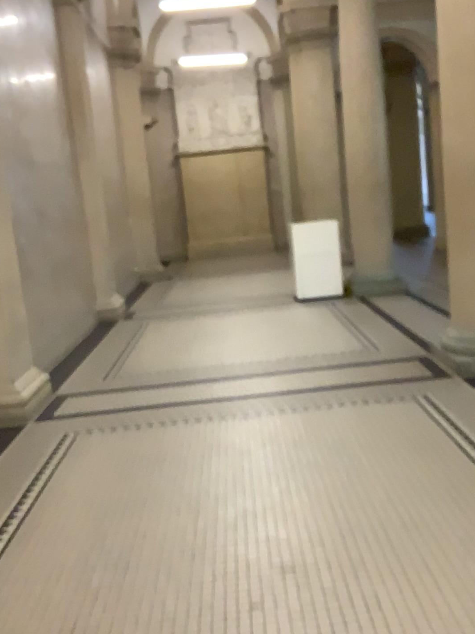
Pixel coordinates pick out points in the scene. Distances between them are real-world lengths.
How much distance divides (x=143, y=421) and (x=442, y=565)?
256cm

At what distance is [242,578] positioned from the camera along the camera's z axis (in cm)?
275

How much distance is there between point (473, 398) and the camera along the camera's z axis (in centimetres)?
461

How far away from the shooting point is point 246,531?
312cm

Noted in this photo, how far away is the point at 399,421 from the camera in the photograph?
14.2ft

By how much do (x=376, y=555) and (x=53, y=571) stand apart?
1.29m

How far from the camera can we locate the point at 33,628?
8.40 feet

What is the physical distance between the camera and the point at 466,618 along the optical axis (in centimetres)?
236

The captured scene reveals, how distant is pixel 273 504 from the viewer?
11.0ft

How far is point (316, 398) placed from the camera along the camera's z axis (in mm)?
4951

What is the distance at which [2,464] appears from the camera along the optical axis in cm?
424

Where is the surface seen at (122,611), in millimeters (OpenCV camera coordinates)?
(-409, 1054, 2607)

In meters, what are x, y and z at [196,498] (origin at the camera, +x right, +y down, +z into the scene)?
(-0.20, 0.88, 3.51)

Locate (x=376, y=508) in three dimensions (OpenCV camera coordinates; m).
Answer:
(0.62, 0.85, 3.21)
